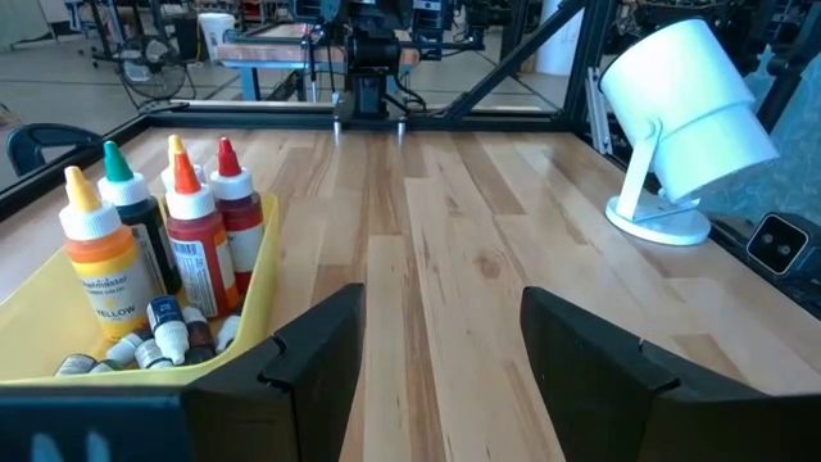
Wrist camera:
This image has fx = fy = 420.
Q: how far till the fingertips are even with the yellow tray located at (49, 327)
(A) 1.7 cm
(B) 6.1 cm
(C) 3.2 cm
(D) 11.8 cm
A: (D)
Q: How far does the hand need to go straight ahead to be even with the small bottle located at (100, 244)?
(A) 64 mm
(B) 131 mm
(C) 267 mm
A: (B)
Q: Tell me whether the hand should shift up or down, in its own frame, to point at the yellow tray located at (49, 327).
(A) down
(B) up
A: (A)
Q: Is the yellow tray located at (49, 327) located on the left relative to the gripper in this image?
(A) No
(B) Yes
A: (B)
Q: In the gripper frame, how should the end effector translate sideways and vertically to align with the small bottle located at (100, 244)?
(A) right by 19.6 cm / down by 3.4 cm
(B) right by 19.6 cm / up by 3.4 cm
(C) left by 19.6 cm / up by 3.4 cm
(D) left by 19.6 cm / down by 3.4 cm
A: (D)
